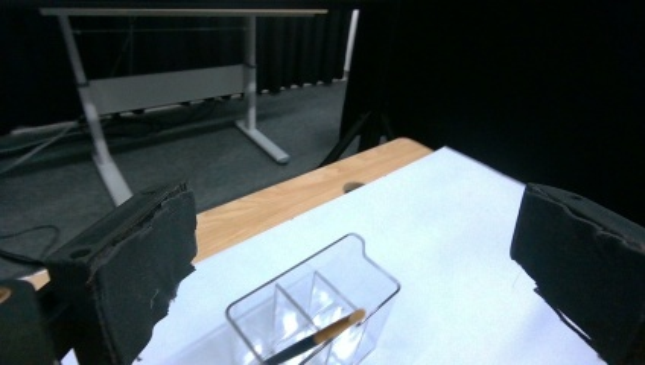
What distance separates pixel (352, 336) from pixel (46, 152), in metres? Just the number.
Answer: 1.929
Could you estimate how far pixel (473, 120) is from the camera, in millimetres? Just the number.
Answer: 1194
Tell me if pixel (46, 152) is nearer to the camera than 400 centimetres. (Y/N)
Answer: Y
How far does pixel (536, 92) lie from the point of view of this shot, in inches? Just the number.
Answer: 38.8
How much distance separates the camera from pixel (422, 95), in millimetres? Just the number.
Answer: 1385
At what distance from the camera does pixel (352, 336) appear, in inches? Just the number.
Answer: 9.3
